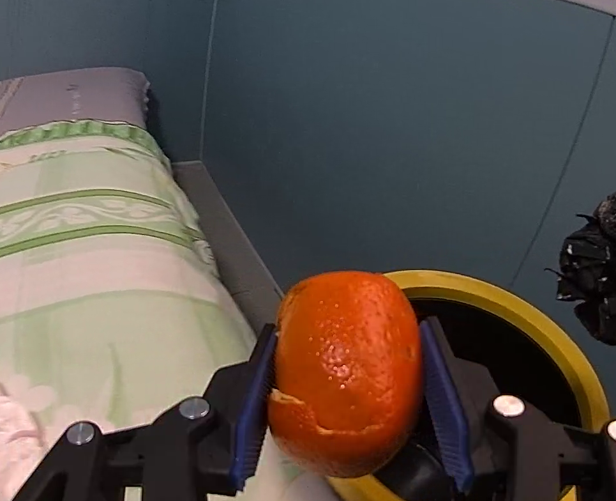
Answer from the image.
(1) is the bed at (x=29, y=248) closer than 50 centimetres to the camera
Answer yes or no.
Solution: Yes.
(2) Which is farther out, the orange peel at (x=345, y=379) or the point at (x=286, y=232)?
Solution: Of the two, the orange peel at (x=345, y=379) and the point at (x=286, y=232), the farther is the point at (x=286, y=232).
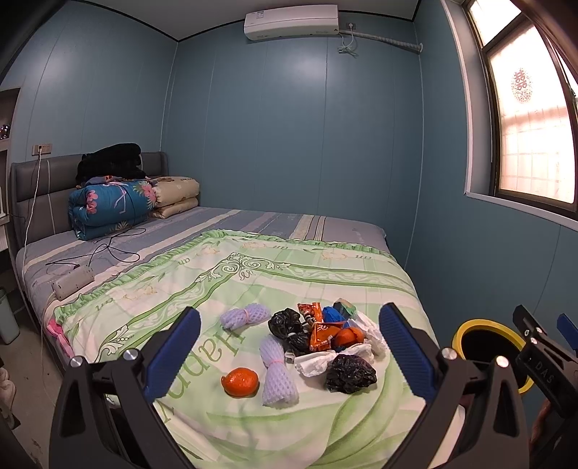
(3) is the orange snack wrapper at (x=320, y=334) closer than 70 centimetres to the camera
Answer yes or no.
Solution: Yes.
(4) Which is farther out, the point at (x=382, y=383) or the green bedspread at (x=253, y=274)?
Solution: Of the two, the point at (x=382, y=383) and the green bedspread at (x=253, y=274), the farther is the green bedspread at (x=253, y=274).
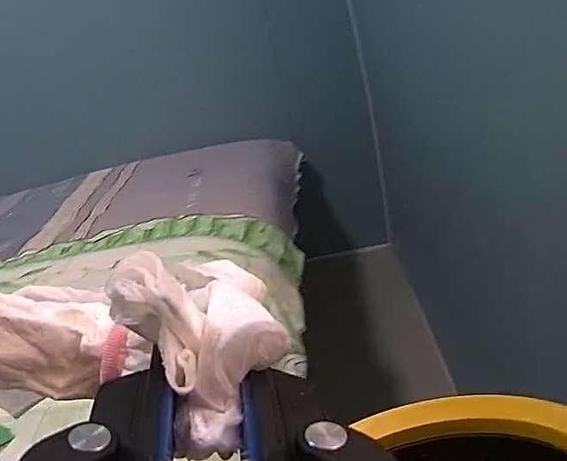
(5) is the crumpled white tissue at (x=207, y=328) closer than 4.6 centimetres to the camera
Answer yes or no.
Solution: No.
(6) Which is farther out, the point at (x=258, y=70) or the point at (x=120, y=393)?
Solution: Of the two, the point at (x=258, y=70) and the point at (x=120, y=393), the farther is the point at (x=258, y=70).
